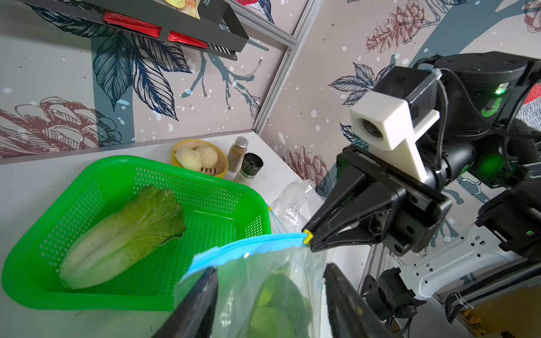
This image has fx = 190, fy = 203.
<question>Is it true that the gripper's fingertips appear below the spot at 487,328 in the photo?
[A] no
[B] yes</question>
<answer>[A]</answer>
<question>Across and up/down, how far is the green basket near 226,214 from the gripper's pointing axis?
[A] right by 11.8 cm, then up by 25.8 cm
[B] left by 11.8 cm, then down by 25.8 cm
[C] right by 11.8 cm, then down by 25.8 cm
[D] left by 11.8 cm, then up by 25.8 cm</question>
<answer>[B]</answer>
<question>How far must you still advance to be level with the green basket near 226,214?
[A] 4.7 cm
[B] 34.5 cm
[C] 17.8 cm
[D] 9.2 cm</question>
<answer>[B]</answer>
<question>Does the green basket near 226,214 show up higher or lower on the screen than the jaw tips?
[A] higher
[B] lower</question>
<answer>[A]</answer>
